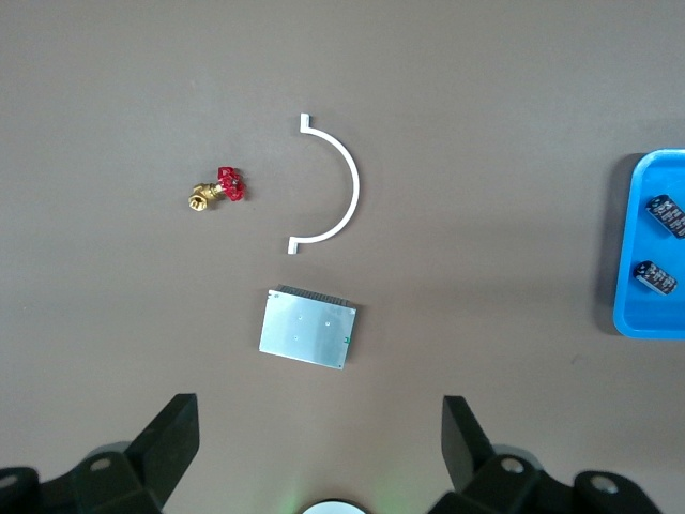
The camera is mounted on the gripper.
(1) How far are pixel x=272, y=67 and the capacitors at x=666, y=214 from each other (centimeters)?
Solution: About 57.7 centimeters.
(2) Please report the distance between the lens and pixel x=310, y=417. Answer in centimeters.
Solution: About 68.1 centimeters.
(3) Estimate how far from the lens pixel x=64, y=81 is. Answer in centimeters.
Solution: About 60.2 centimeters.
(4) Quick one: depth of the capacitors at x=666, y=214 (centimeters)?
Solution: About 55.8 centimeters.
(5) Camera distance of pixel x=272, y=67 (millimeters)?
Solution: About 579 millimeters.
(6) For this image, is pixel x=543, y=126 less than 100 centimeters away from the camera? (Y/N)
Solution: Y.
